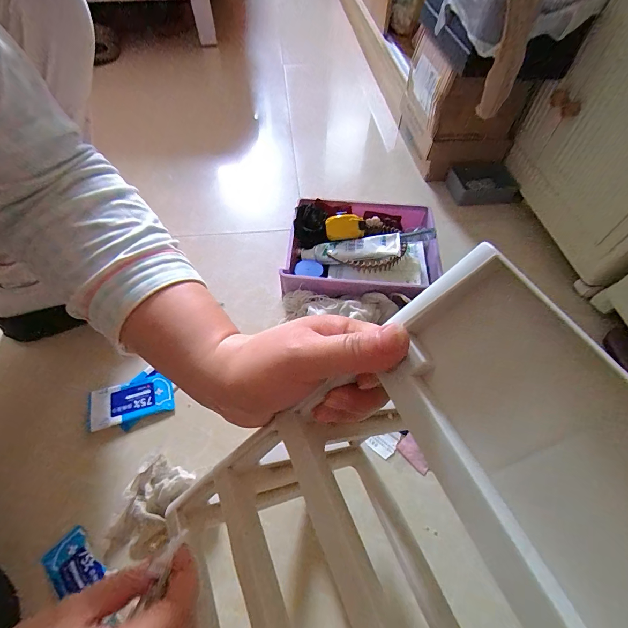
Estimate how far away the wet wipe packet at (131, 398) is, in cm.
46.6
